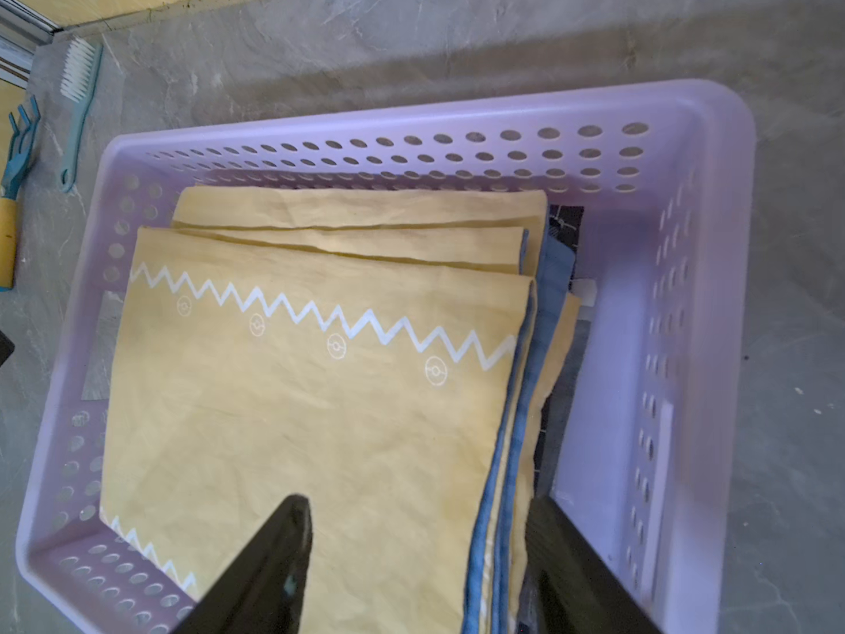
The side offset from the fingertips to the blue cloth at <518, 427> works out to 4 cm to the right.
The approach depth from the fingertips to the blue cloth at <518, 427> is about 5 cm.
